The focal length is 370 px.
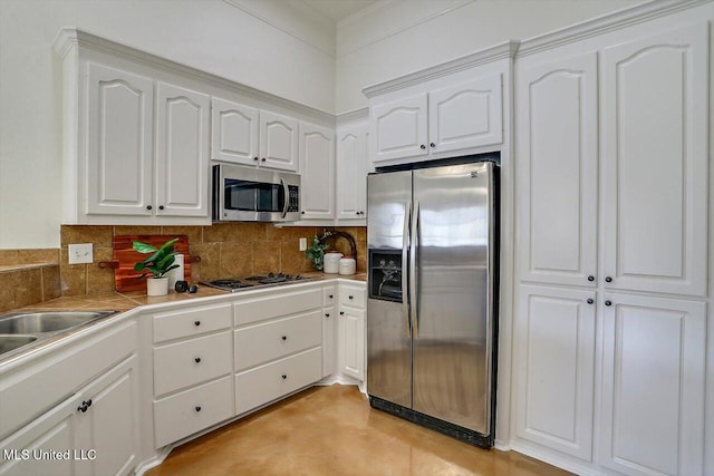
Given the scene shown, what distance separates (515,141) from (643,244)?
845 millimetres

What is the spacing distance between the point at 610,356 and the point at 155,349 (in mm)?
2402

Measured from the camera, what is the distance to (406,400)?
2514 mm

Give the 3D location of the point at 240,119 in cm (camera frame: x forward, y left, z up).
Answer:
(271, 85, 86)

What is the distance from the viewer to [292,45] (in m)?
3.43

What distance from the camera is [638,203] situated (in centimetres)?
182

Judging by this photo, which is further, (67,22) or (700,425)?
(67,22)

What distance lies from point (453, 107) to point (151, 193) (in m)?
1.96

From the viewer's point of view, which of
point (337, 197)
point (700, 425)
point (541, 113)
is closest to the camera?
point (700, 425)

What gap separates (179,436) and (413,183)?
2.06 meters

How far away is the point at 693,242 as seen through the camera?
5.52 ft

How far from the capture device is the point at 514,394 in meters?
2.21

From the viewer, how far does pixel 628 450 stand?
1.85 meters

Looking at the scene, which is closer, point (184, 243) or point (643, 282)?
point (643, 282)

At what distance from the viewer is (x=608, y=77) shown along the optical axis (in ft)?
6.21

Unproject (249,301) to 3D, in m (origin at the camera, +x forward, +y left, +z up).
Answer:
(2.47, 0.72, -0.42)

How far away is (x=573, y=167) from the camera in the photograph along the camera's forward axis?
78.6 inches

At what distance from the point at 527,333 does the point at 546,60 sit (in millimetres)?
1556

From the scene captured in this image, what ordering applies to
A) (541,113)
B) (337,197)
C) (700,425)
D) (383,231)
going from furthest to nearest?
(337,197)
(383,231)
(541,113)
(700,425)

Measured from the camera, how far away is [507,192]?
2.20 metres

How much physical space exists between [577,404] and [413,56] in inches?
112

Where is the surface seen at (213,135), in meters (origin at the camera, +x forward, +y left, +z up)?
(2.56, 0.98, 0.70)

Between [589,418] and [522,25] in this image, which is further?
[522,25]
